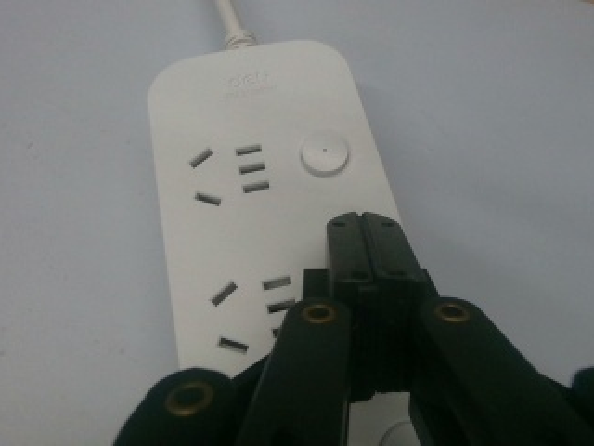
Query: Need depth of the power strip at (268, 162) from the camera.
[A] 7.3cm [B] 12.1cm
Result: [B]
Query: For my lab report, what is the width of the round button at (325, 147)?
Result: 1.4cm
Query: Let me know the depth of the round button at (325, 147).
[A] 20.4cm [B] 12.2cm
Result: [B]
